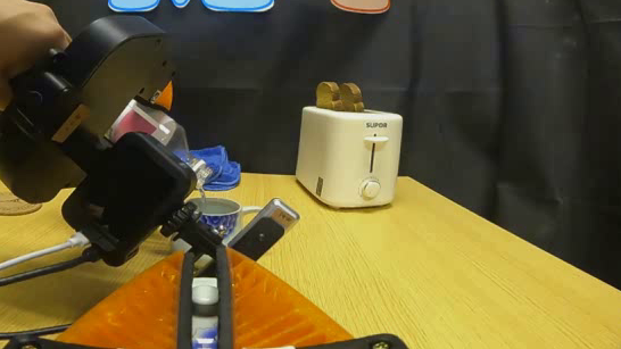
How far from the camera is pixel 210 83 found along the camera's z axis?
2.278 ft

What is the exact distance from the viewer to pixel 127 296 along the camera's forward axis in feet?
0.33

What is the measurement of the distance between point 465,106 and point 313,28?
1.355 ft

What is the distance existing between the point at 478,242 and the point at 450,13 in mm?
612

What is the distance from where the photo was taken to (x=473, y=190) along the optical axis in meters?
0.83

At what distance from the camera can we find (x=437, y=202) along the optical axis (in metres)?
0.64

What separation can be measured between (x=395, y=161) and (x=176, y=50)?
487mm

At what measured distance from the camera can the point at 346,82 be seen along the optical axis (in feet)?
2.50

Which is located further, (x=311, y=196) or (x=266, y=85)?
(x=266, y=85)

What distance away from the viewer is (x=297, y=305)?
0.11 m

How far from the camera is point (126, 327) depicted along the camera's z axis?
0.08 meters

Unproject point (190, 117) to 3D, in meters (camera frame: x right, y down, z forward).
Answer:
(-0.248, -0.132, 0.713)

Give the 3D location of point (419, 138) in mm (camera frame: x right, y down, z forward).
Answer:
(257, -83, 824)

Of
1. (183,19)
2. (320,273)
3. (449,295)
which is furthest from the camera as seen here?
(183,19)

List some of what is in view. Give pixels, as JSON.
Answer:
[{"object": "small teapot lid", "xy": [207, 293]}]

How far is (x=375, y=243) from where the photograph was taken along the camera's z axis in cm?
45.6

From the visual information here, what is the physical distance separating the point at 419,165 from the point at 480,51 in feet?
1.12
